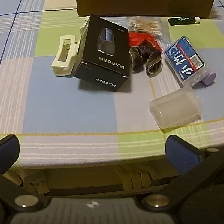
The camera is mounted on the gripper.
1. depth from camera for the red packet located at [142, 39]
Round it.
41 cm
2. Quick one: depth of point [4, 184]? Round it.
7 cm
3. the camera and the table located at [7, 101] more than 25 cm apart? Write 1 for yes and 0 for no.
1
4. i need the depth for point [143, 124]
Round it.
35 cm
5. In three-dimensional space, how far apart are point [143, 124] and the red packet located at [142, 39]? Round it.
17 cm
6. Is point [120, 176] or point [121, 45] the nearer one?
point [121, 45]
